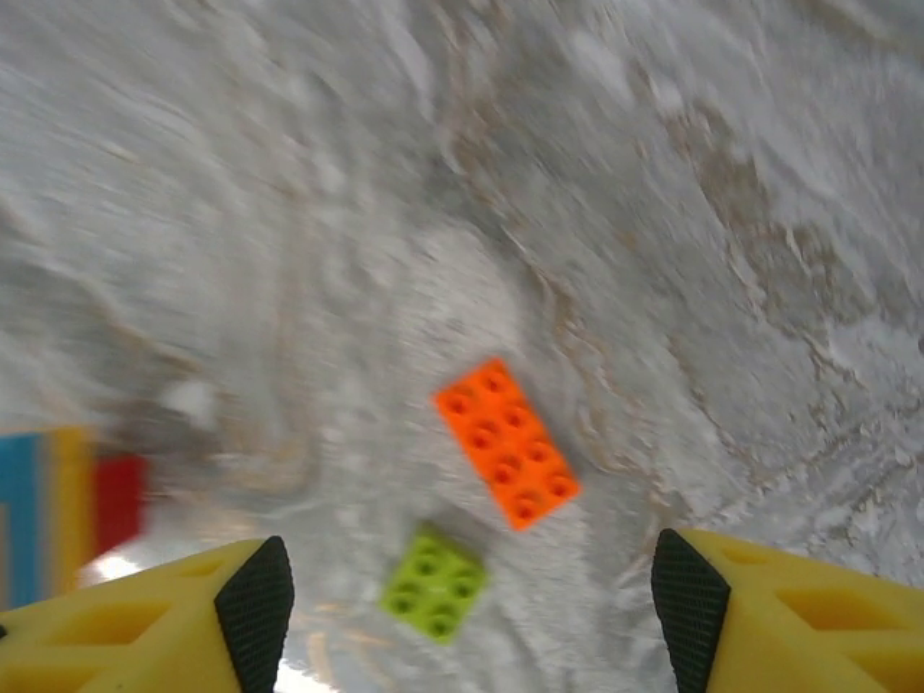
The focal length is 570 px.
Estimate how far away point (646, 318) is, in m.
0.238
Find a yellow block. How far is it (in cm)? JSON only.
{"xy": [68, 469], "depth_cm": 17.5}
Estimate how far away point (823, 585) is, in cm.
7.0
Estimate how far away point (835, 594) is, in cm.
6.9
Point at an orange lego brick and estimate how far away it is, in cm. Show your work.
Location: (485, 410)
Opposite edges: (465, 377), (550, 511)
Apparent span = sqrt((550 - 465)^2 + (511 - 377)^2) = 159 px
Real span ≈ 6.2 cm
Depth = focal length * real span / apparent span = 570 * 6.2 / 159 = 22.2 cm
